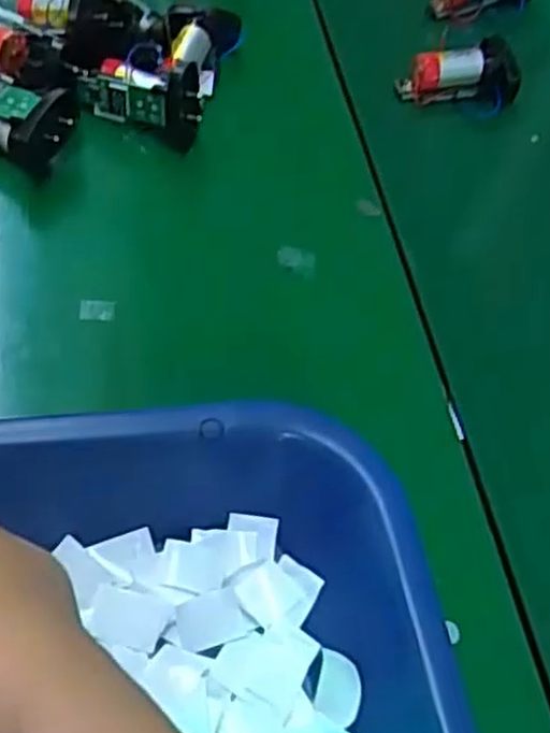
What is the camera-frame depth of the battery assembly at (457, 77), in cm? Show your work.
Edges: (395, 82), (520, 88)
True span across the line of sight ≈ 5.7 cm
Apparent span = √((520 − 395)² + (88 − 82)²) = 125 px
Focal length ≈ 820 px
Depth = focal length × true span / apparent span = 820 × 5.7 / 125 = 37.4 cm
